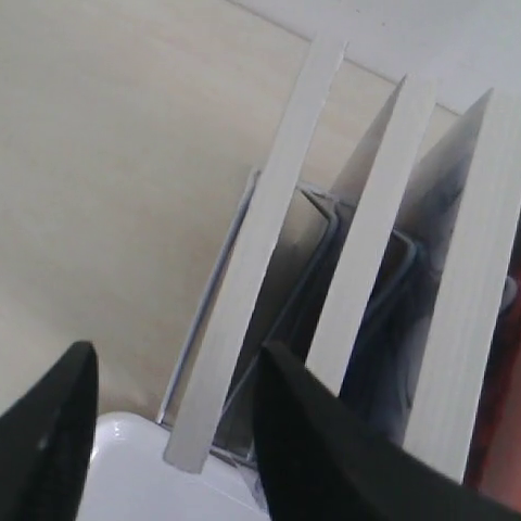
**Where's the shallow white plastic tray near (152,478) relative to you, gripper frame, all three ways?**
Left: 1.7 centimeters, down: 18.3 centimeters, forward: 15.9 centimeters

